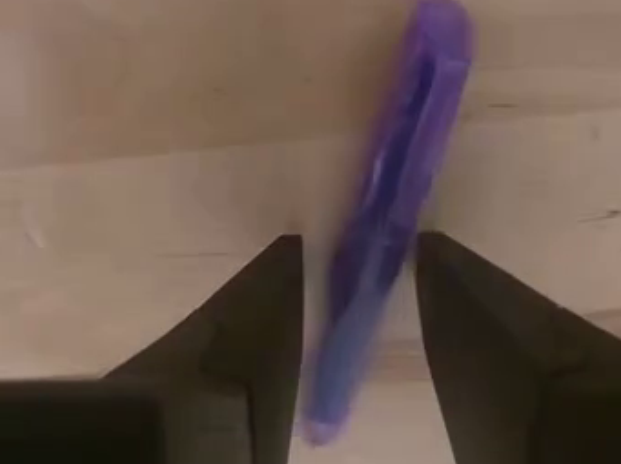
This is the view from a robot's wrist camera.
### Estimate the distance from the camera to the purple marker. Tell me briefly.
Looks like 97 mm.

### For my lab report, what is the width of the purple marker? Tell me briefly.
Best guess: 12 mm.

